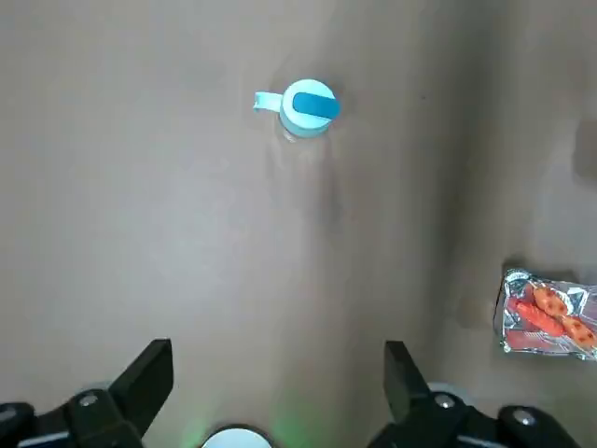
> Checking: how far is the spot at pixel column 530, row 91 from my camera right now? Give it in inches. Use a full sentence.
From the viewpoint of this photo, the spot at pixel column 530, row 91 is 23.9 in away.
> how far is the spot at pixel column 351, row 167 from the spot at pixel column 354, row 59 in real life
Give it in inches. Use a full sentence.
The vector from the spot at pixel column 354, row 59 to the spot at pixel column 351, row 167 has a length of 6.8 in.
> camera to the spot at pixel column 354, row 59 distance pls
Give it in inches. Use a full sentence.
In this image, the depth of the spot at pixel column 354, row 59 is roughly 22.9 in.
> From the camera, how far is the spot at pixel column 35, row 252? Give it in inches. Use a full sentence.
The depth at the spot at pixel column 35, row 252 is 24.1 in.
